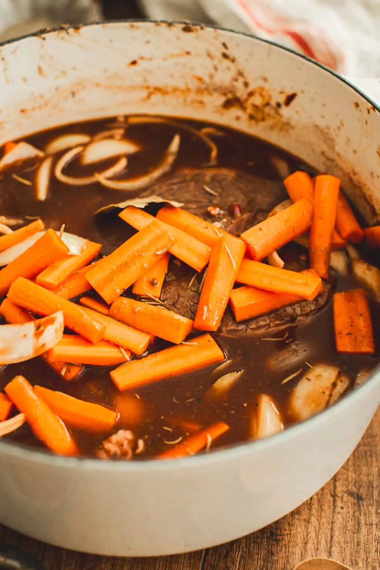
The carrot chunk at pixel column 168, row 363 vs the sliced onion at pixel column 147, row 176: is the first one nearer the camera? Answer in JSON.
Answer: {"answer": true}
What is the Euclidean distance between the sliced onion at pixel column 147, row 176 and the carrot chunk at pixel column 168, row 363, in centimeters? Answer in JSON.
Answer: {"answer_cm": 18.6}
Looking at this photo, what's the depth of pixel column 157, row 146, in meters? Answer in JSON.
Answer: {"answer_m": 0.681}
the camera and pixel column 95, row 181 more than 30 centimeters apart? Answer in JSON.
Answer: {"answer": true}
